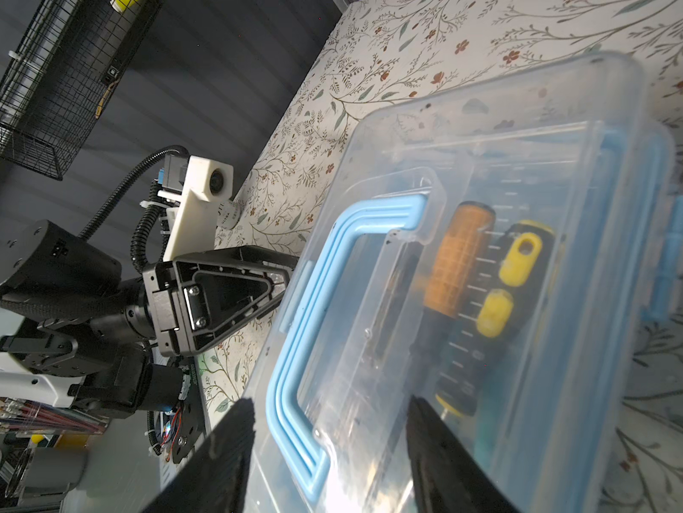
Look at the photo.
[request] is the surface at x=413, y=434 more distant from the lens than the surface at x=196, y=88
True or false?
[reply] False
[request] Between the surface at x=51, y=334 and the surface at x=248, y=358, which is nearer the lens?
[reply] surface at x=51, y=334
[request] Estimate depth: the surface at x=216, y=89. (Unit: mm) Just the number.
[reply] 591
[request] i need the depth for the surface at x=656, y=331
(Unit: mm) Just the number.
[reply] 159
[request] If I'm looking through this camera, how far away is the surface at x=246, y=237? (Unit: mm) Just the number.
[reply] 535
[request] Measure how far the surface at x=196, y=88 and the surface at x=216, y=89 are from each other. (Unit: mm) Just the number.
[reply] 40
